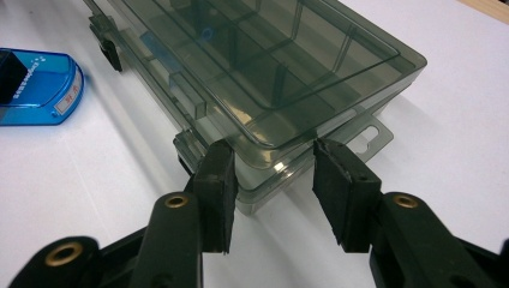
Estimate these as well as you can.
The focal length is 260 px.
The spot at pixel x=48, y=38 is 0.0 centimetres above the table.
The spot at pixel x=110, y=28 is 3.5 centimetres above the table.
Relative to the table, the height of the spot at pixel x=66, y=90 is 1.6 centimetres.
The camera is 14.4 centimetres above the table.
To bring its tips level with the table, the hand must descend 4.4 centimetres.
